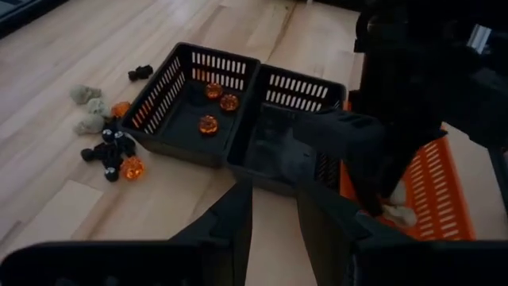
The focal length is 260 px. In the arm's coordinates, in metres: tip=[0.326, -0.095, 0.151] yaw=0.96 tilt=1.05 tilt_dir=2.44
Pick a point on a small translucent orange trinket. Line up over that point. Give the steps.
Small translucent orange trinket: pixel (132, 166)
Where the gripper would land: (242, 277)
Gap right in the picture ~ -0.122 m
Gap up in the picture ~ 0.103 m
Picture right, in the arm's axes = (cos(yaw), sin(yaw)) = (cos(0.96), sin(0.96)) = (0.574, 0.819)
Picture up, in the arm's axes = (-sin(yaw), cos(yaw)) = (-0.819, 0.574)
Move = gap right * picture right + gap up * picture up = -0.122 * (0.574, 0.819) + 0.103 * (-0.819, 0.574) = (-0.154, -0.041) m
Goal = tip + move = (0.326, -0.095) + (-0.154, -0.041) = (0.172, -0.136) m
Length of the move = sqrt((-0.154)**2 + (-0.041)**2) = 0.159 m
Lined up before moving (within 0.02 m)? 0.159 >= 0.02, so no
